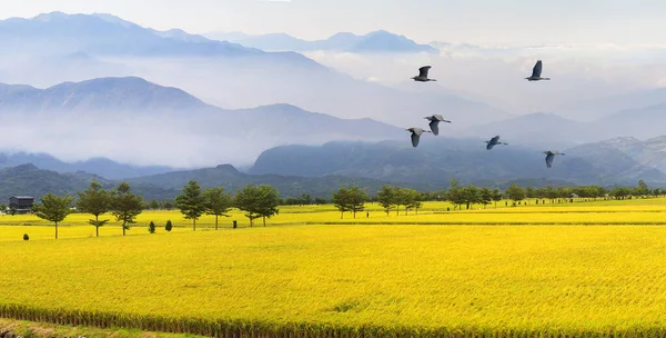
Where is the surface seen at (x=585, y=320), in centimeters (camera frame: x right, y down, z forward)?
(954, 572, 2241)

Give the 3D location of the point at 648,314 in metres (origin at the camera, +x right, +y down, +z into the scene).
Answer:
(12.38, 5.68, 23.27)

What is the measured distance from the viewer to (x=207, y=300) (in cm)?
2755

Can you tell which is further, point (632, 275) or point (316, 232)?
point (316, 232)

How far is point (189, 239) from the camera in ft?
210

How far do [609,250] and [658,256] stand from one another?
161 inches

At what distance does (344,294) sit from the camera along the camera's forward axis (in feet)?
94.4

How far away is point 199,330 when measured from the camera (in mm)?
24328

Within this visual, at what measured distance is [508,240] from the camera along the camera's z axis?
53438mm

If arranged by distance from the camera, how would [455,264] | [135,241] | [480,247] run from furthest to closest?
1. [135,241]
2. [480,247]
3. [455,264]

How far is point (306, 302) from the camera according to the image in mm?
26703

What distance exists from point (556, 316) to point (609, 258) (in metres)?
18.7

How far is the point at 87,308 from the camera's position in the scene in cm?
2653

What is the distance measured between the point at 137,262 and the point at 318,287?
17685 millimetres

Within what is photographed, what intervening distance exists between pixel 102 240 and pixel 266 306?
149 feet

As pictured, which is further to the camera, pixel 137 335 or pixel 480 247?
pixel 480 247

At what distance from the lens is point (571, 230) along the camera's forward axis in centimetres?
6306

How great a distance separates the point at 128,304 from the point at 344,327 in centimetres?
1091

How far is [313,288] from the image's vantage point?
30266 mm

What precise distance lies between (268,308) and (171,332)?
13.5 feet

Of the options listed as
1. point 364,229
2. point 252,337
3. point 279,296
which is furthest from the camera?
point 364,229

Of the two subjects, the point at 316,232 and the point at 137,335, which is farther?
the point at 316,232

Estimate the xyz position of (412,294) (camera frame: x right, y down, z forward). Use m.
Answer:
(3.77, 5.93, 28.19)
